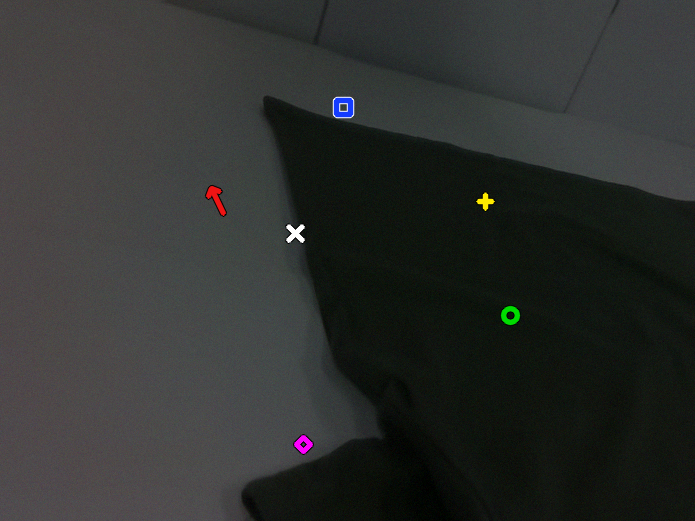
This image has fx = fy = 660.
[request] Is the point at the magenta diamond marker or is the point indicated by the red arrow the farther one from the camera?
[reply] The point indicated by the red arrow
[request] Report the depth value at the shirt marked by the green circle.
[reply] 40.5cm
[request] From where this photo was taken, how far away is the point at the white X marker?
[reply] 41.9cm
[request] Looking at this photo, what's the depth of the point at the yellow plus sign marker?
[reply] 56.5cm
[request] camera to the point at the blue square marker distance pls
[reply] 68.6cm
